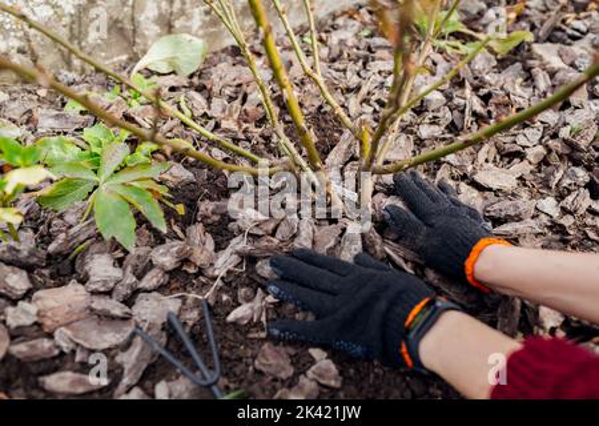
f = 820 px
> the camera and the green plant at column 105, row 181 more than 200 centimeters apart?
no
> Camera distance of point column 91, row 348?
~95.7 centimeters
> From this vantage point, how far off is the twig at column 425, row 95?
~94.9 centimeters
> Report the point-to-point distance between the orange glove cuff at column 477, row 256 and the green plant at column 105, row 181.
~47.4 centimeters
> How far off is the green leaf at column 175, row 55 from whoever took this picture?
~118.6 centimeters
